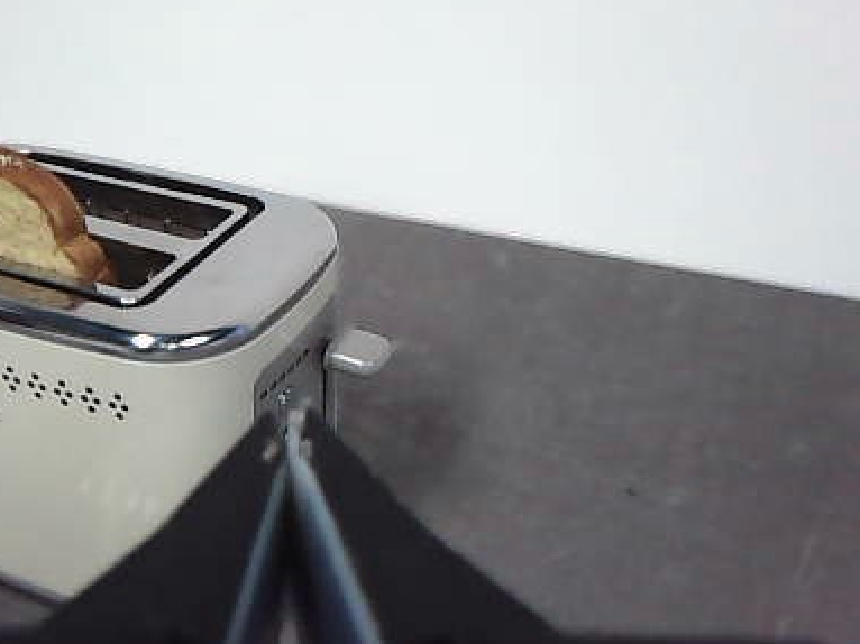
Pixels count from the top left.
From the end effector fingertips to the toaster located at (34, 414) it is 33 cm.
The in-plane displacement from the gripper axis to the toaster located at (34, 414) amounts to 11 cm left and 15 cm down.
